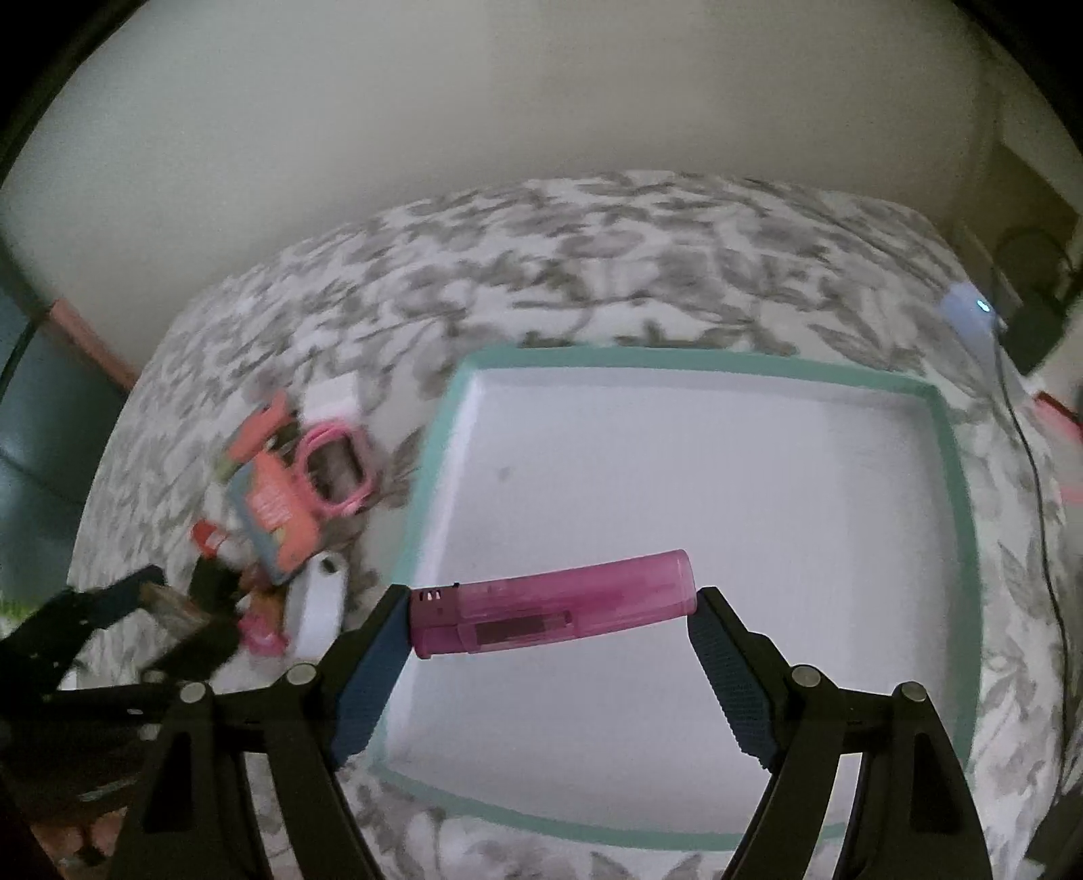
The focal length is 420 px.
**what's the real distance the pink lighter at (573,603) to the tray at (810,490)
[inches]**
About 6.0 inches

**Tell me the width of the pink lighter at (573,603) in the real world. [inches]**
About 0.7 inches

